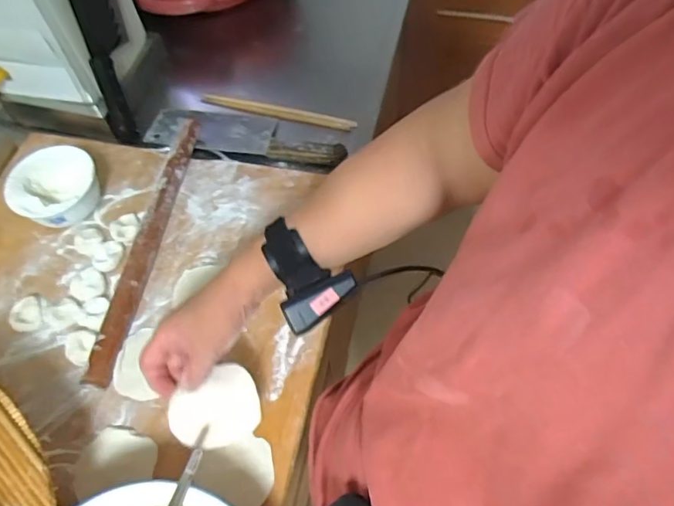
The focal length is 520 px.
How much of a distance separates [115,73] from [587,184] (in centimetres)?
67.6

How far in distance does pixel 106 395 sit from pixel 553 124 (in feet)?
1.670

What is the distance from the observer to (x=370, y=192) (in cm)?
42.2

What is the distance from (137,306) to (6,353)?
0.501 feet

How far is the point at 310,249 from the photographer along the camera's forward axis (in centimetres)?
45.1

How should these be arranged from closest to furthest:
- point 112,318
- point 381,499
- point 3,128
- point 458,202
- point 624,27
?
1. point 624,27
2. point 381,499
3. point 458,202
4. point 112,318
5. point 3,128

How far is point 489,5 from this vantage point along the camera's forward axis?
1060 mm

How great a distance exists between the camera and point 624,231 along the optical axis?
0.618 feet

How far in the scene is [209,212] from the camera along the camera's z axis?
670mm

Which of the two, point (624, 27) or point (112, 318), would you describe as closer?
point (624, 27)

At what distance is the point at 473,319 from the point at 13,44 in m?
0.715

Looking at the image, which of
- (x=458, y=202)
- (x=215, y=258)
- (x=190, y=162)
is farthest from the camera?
(x=190, y=162)

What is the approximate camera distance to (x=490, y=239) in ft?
0.888

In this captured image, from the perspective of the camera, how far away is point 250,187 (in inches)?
27.13

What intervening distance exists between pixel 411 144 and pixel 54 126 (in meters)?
0.616

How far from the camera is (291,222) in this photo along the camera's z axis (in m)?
0.445

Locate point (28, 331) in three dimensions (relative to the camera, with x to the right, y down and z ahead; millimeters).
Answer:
(-349, 88, 588)

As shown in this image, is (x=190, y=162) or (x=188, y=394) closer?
(x=188, y=394)

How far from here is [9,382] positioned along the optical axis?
22.16 inches

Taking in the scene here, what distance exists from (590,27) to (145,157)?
0.630 meters

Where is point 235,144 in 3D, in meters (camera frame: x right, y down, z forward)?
(-0.142, -0.152, 0.733)

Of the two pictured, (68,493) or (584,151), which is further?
(68,493)

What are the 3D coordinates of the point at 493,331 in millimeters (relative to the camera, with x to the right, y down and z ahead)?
(74, 37, 244)
